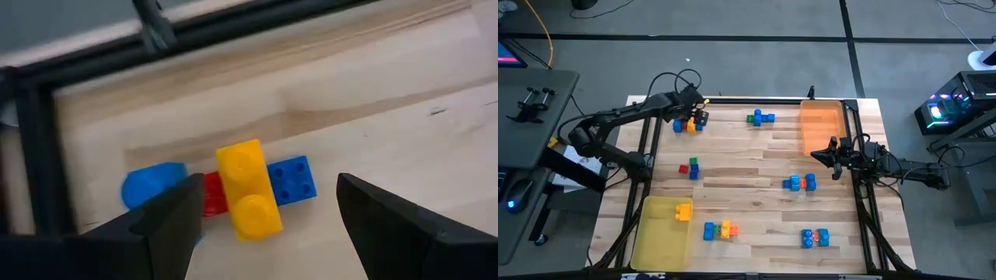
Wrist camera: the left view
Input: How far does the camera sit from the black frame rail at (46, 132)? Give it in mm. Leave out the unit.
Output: 206
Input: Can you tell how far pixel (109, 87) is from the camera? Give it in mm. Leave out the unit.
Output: 217
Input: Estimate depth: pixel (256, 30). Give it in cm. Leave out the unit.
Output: 21.3
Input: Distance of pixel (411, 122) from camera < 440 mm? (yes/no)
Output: yes
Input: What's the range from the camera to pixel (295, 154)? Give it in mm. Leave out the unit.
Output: 206
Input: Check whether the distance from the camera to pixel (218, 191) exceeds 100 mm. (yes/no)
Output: yes
